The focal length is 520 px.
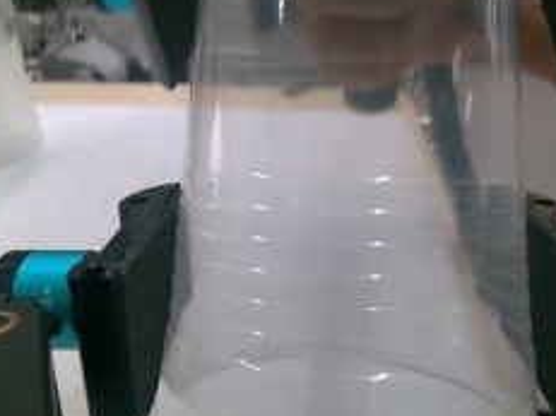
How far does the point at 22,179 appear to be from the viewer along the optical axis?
0.41 meters

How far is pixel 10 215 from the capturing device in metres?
0.36

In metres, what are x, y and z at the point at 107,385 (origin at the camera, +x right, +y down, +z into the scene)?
(-0.026, 0.027, 0.079)

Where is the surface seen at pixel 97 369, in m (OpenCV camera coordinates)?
(-0.027, 0.024, 0.079)

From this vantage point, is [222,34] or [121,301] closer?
[121,301]

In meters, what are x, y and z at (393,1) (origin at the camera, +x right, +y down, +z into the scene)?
(0.021, -0.038, 0.095)

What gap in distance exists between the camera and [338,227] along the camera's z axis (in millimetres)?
90

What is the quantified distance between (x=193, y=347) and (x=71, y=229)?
0.28 m

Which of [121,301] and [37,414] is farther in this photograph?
[121,301]

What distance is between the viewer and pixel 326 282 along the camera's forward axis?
0.09 m

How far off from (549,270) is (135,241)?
0.07 m

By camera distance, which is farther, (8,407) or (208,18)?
(208,18)

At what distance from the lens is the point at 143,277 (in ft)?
0.27

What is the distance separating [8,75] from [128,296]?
0.39 metres

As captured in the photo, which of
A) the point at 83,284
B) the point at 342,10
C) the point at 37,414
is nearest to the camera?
the point at 37,414

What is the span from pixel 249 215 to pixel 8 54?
0.38 meters

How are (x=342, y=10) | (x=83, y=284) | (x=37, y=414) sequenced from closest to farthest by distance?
1. (x=37, y=414)
2. (x=83, y=284)
3. (x=342, y=10)

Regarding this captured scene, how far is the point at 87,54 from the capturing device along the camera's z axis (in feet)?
6.76

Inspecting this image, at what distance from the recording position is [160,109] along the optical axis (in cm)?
52.4

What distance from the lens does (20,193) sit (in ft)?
1.27

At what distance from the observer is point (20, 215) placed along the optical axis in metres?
0.36
